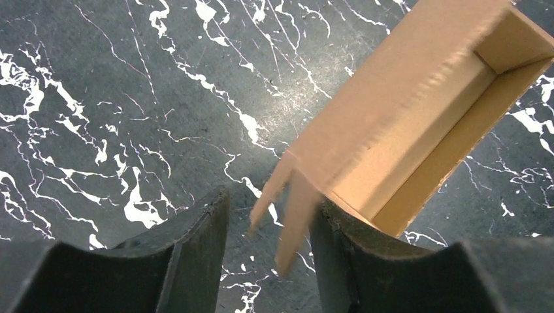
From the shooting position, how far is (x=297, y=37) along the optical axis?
0.820 ft

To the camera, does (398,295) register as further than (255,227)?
No

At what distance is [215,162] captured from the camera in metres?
0.253

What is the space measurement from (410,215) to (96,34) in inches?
12.14

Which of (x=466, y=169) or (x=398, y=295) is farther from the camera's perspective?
(x=466, y=169)

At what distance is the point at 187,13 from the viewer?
0.819 ft

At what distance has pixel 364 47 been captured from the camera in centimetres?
25.0

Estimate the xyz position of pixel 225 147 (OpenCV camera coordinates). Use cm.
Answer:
(-4.1, -1.1, 25.3)

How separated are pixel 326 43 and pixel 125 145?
7.96 inches

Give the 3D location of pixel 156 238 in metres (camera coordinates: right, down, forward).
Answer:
(-0.033, 0.022, 0.079)

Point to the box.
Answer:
(405, 111)

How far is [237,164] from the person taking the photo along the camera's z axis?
25.3 centimetres

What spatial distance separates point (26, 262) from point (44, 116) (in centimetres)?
28.7

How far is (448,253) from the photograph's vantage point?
37 millimetres

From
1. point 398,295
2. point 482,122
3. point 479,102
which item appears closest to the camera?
point 398,295

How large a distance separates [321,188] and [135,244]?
84mm

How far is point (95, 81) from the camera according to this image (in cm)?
25.1

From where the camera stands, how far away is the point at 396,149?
0.820 ft
